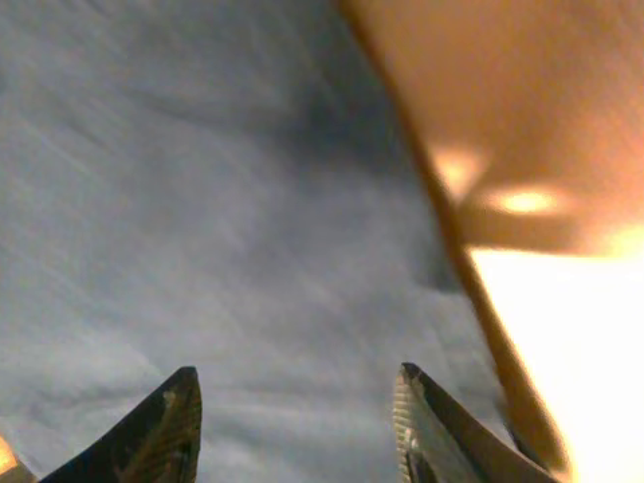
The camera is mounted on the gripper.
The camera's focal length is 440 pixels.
1. Depth estimate for the spot at pixel [404, 99], please. (Unit: cm) Number only.
10.6
2. How far is the spot at pixel [431, 94] from the spot at pixel [358, 238], in cm? Number only.
4.5
3. Guess how far the spot at pixel [34, 407] is from the lens. (Unit: cm) Number only.
35.3
4. Estimate the true distance between the spot at pixel [381, 224] and the spot at pixel [404, 99]. (Unit: cm) Number only.
3.5
5. Which is at a greater distance from the camera, the spot at pixel [454, 83] or the spot at pixel [187, 266]?
spot at pixel [187, 266]
6. depth from camera for the spot at pixel [381, 224]
(Unit: cm) Number only.
12.4
7. Which is the closer of the two, the spot at pixel [358, 238] or the spot at pixel [431, 94]?
spot at pixel [431, 94]
8. what's the real distance the spot at pixel [454, 83] to the spot at pixel [187, 266]
(Unit: cm) Number only.
12.2
